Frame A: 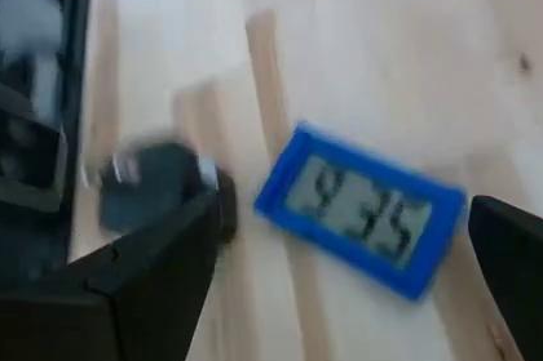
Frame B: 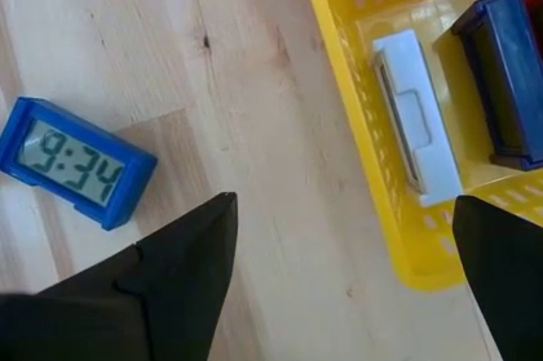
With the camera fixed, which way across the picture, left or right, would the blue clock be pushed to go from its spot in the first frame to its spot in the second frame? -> left
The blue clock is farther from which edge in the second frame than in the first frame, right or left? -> right
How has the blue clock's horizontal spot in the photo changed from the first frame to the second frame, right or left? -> left
